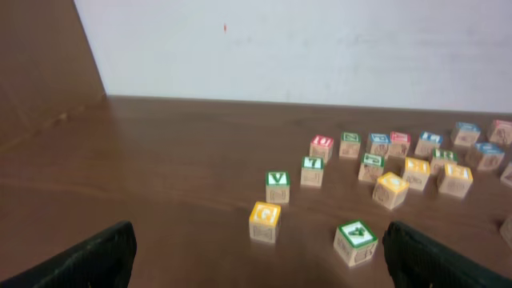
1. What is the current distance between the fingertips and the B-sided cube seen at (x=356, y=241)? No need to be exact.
20 cm
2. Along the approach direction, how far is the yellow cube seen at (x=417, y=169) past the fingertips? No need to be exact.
23 cm
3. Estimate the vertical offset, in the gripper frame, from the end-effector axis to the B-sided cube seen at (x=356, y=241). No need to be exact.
down 13 cm
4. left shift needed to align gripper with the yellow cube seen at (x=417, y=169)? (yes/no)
no
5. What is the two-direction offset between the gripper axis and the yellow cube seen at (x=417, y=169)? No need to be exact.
right 22 cm / down 11 cm
